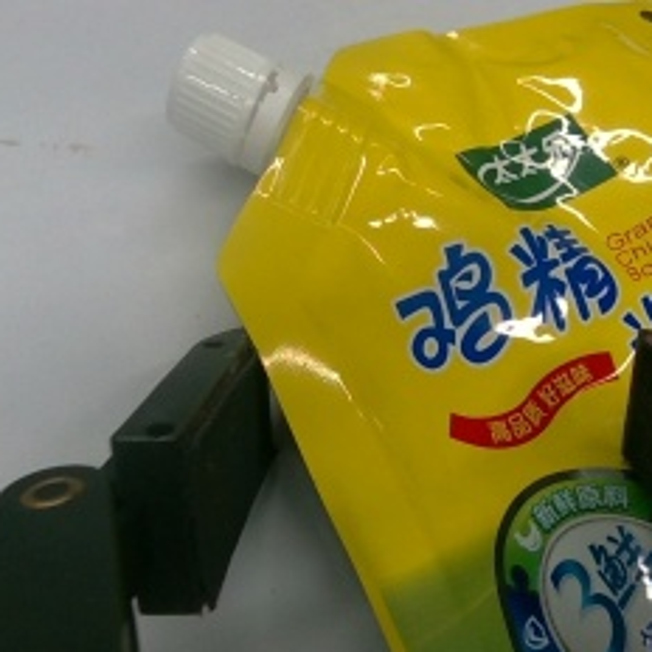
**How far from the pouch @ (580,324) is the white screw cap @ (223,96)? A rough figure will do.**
~8 cm

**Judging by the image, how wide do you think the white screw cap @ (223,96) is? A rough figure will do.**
~2 cm

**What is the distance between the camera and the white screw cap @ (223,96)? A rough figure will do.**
~11 cm

